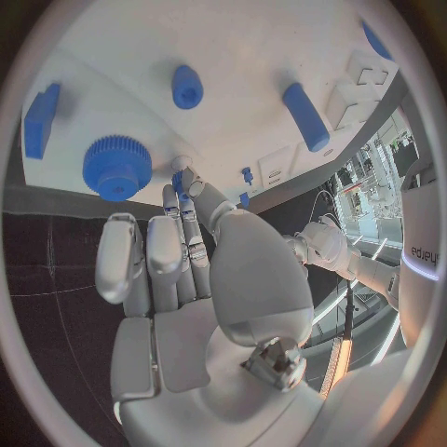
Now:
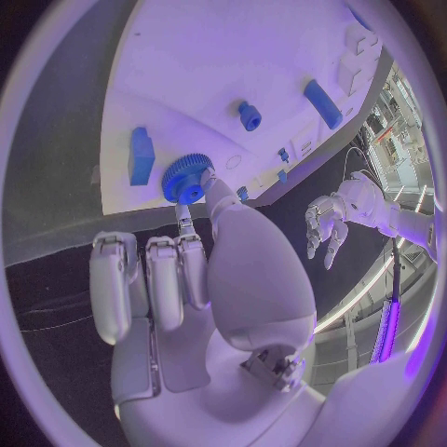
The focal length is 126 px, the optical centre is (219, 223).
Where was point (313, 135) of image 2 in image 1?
[284, 164]
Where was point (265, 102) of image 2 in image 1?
[224, 84]
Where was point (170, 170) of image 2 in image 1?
[92, 150]
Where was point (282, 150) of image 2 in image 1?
[247, 169]
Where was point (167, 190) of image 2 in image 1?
[87, 174]
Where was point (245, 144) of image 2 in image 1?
[191, 141]
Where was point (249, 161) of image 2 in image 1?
[202, 169]
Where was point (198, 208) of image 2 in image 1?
[140, 208]
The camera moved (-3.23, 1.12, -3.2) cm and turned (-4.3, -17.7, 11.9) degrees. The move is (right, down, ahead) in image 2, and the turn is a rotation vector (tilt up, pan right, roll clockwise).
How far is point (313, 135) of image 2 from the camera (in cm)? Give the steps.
Match in image 1: (284, 164)
Lens distortion: too large to triangulate
Depth by eye: about 17.8 cm
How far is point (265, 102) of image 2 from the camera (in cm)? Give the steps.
Match in image 1: (224, 84)
Lens distortion: too large to triangulate
Depth by eye: about 8.0 cm
